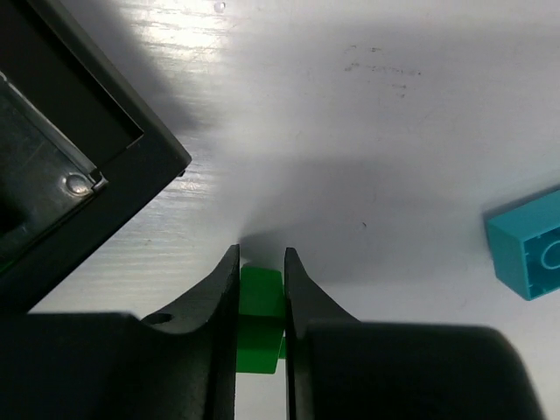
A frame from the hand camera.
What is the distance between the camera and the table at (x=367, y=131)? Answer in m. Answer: 0.132 meters, roughly.
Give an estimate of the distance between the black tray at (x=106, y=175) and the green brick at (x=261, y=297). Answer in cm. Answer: About 6.7 centimeters.
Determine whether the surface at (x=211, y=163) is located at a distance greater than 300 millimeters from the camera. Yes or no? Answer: no
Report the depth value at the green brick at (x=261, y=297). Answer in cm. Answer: Roughly 12.6 centimeters.
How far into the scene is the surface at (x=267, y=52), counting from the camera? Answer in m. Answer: Close to 0.120 meters.
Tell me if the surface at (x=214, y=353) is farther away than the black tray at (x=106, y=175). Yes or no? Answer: no
